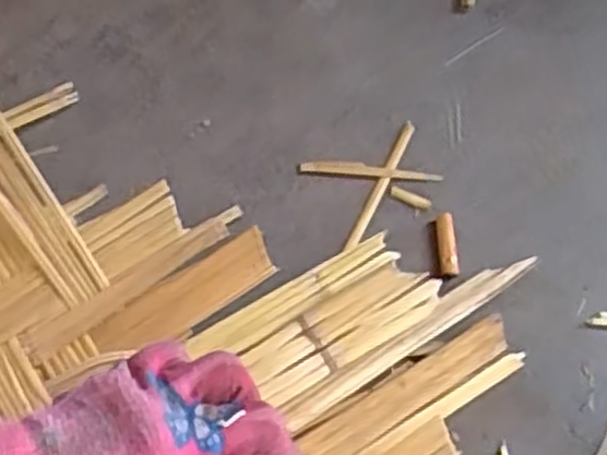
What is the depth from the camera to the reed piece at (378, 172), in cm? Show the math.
Opposite edges: (298, 165), (442, 177)
Actual size across the view ≈ 7.6 cm
Size in the image = √((442 - 298)² + (177 - 165)²) = 144 px
Focal length ≈ 840 px
Distance from the camera = focal length × actual size / size in the image = 840 × 7.6 / 144 = 44.3 cm
